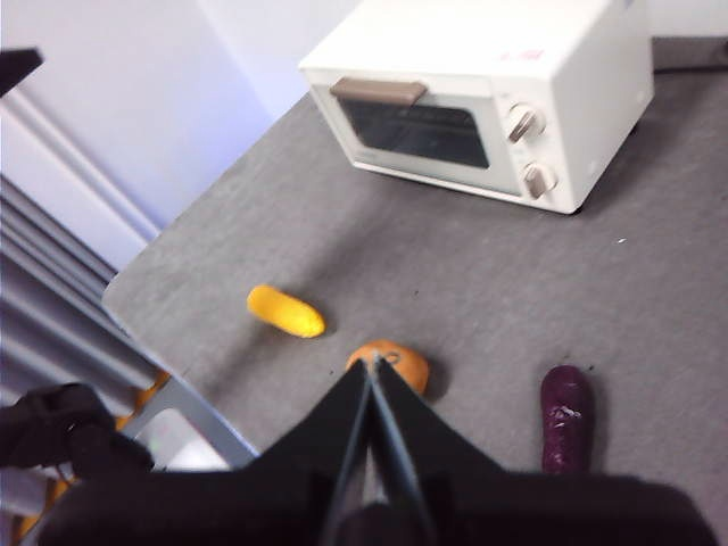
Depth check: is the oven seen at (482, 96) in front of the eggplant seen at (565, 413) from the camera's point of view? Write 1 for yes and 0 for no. 0
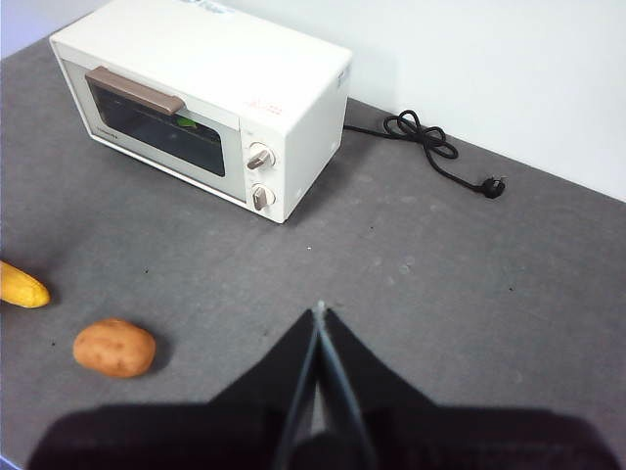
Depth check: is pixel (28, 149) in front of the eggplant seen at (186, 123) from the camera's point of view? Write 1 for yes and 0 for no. 0
